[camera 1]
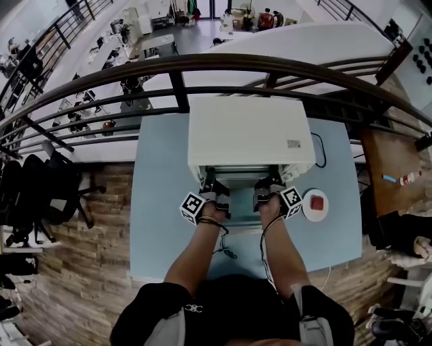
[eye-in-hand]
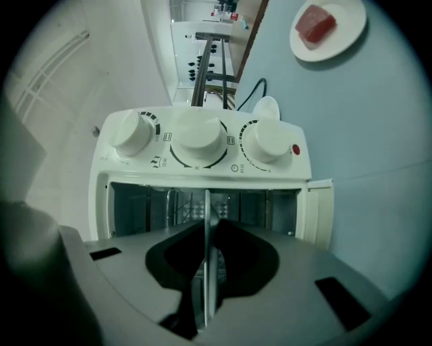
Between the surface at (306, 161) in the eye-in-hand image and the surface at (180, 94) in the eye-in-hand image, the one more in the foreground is the surface at (306, 161) in the eye-in-hand image.
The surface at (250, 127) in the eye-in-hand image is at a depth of 0.091 m.
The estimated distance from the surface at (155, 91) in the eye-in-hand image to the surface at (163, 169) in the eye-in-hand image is 3.310 m.
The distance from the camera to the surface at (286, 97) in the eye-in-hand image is 0.149 m.
